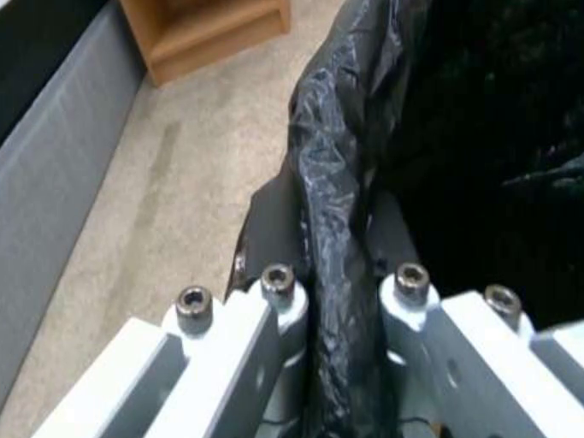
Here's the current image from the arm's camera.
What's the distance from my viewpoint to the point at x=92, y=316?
0.659 m

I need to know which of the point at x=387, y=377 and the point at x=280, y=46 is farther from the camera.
The point at x=280, y=46

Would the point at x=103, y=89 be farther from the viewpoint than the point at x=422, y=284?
Yes

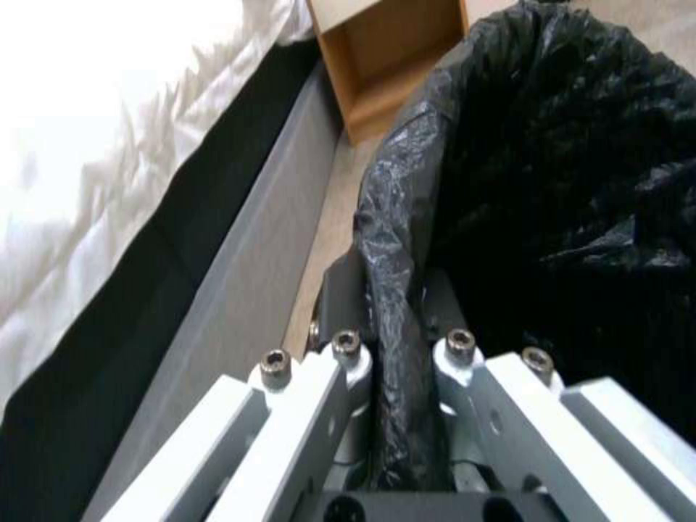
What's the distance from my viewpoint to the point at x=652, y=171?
0.160 m

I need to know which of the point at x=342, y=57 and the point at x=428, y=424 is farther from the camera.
The point at x=342, y=57

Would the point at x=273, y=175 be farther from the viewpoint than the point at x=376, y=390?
Yes

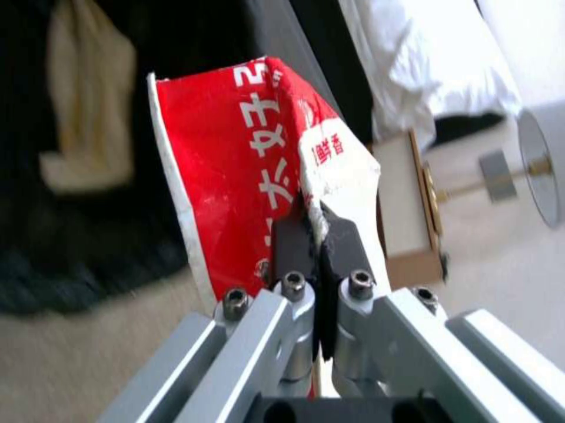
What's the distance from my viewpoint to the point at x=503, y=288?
1.097 m

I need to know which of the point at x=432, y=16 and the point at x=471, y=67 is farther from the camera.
The point at x=471, y=67

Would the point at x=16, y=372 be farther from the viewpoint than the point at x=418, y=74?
No

